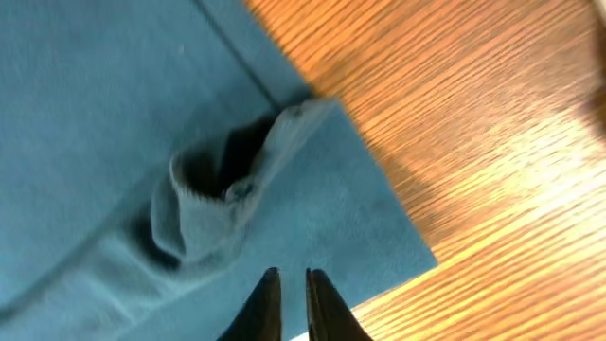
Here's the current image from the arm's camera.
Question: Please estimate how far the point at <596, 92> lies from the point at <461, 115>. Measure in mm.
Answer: 56

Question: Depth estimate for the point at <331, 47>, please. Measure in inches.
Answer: 5

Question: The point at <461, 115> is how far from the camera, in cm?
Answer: 14

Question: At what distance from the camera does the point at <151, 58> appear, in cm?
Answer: 15

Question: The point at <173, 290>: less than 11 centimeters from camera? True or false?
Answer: false

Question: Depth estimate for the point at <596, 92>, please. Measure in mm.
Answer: 134

